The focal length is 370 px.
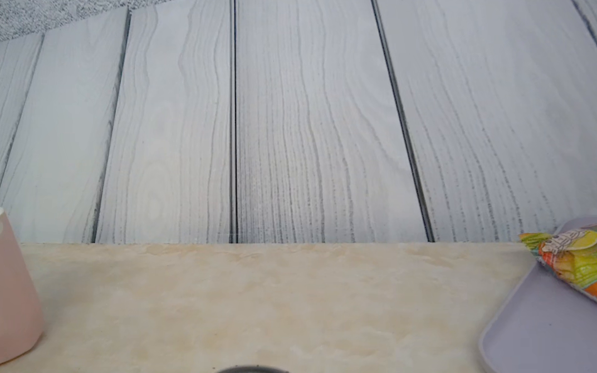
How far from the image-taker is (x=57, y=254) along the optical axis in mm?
442

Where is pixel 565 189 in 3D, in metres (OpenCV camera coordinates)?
(0.240, 0.008, 0.385)

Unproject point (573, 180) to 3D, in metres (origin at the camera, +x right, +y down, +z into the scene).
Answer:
(0.244, 0.000, 0.383)

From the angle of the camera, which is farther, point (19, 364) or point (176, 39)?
point (176, 39)

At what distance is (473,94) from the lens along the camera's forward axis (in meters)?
0.391

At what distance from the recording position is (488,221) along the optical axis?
0.401 metres

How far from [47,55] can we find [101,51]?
0.078 metres

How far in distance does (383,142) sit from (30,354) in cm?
37.4

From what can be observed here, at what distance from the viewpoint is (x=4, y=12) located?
46.1 cm

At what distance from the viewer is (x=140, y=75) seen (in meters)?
0.451

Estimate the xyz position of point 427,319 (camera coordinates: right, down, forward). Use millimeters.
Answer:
(93, 92, 278)

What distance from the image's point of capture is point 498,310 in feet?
0.927

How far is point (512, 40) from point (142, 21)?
368 millimetres

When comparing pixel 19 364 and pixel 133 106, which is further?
pixel 133 106

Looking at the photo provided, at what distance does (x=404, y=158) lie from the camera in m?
0.407

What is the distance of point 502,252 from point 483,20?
19.1 centimetres

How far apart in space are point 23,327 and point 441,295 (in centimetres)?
33.5

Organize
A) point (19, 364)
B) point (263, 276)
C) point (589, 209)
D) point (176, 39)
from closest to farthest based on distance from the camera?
point (19, 364) → point (263, 276) → point (589, 209) → point (176, 39)

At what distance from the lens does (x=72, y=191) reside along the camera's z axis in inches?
19.00

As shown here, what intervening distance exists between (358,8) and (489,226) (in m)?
0.235

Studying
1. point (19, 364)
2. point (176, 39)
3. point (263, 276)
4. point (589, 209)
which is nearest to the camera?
point (19, 364)

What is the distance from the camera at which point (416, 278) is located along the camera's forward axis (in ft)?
1.084

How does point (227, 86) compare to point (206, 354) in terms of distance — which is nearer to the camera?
point (206, 354)
